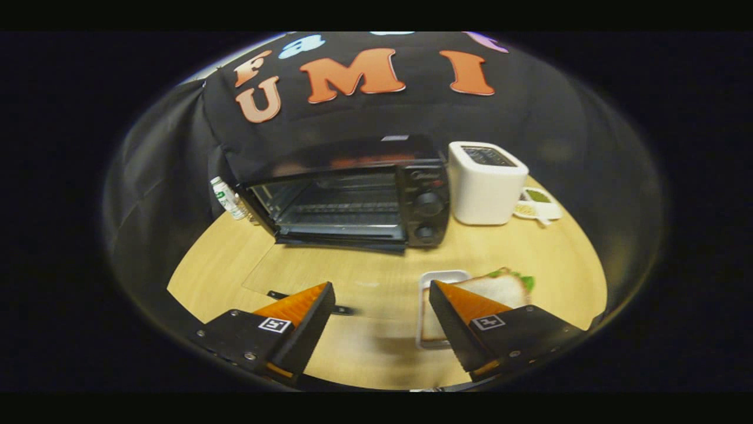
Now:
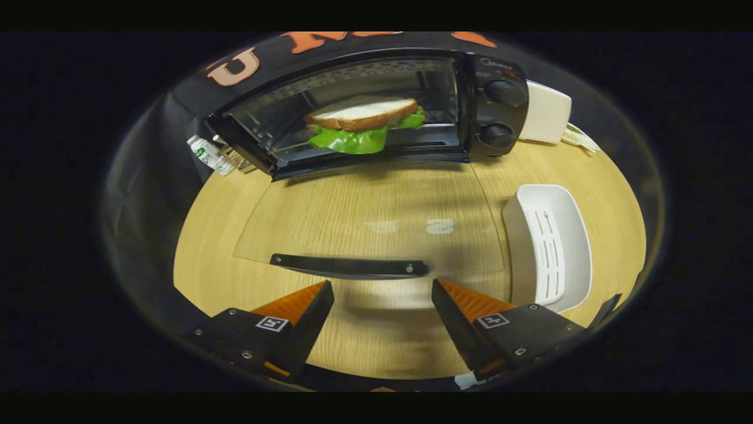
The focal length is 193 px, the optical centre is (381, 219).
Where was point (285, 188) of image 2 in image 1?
[283, 249]
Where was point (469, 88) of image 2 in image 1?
[404, 200]
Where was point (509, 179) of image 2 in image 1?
[436, 264]
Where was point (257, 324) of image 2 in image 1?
on the gripper
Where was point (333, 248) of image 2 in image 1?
hidden
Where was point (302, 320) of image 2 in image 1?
on the gripper
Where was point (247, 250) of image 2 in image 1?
[248, 284]
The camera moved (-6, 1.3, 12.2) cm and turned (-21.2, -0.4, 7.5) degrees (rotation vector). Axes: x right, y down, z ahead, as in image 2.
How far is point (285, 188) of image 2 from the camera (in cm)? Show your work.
Same point in image 1: (283, 249)
Lens distortion: too large to triangulate
Depth by eye ≈ 29.7 cm
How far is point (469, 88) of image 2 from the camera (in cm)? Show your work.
Same point in image 1: (404, 200)
Lens distortion: too large to triangulate
Depth by eye ≈ 12.8 cm
